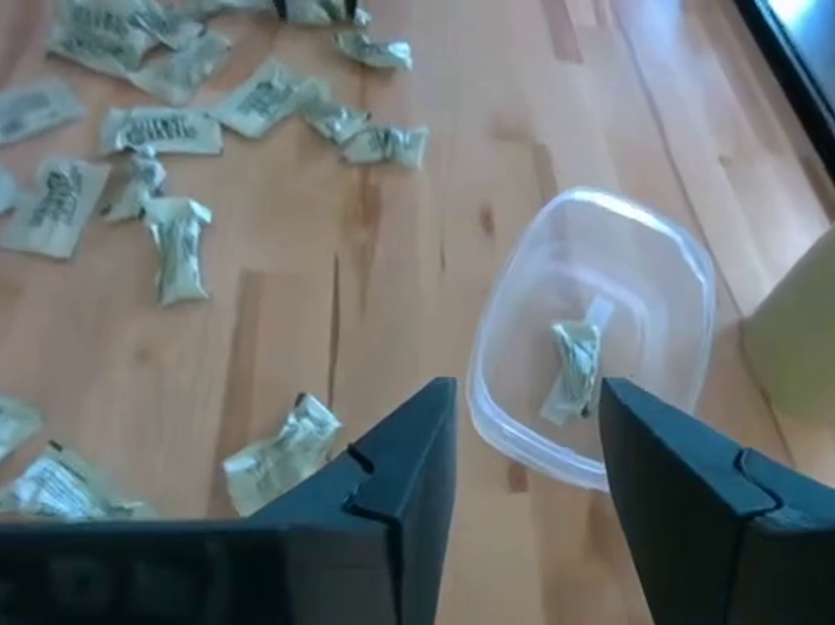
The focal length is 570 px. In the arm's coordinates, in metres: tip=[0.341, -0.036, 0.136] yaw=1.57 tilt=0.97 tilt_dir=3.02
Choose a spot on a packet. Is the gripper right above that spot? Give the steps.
Packet: at (271, 465)
Spot straight below the gripper: (447, 557)
Gap right in the picture ≈ -0.073 m
Gap up in the picture ≈ 0.029 m
Picture right, in the arm's axes = (cos(yaw), sin(yaw)) = (cos(1.57), sin(1.57)) = (0.001, 1.000)
Picture up, in the arm's axes = (-sin(yaw), cos(yaw)) = (-1.000, 0.001)
Move = gap right · picture right + gap up · picture up = -0.073 · (0.001, 1.000) + 0.029 · (-1.000, 0.001) = (-0.029, -0.073) m
Target = tip + move = (0.341, -0.036) + (-0.029, -0.073) = (0.312, -0.109) m
Length of the move = √((-0.029)² + (-0.073)²) = 0.079 m
Lined up (within 0.02 m)? 0.079 ≥ 0.02, so no
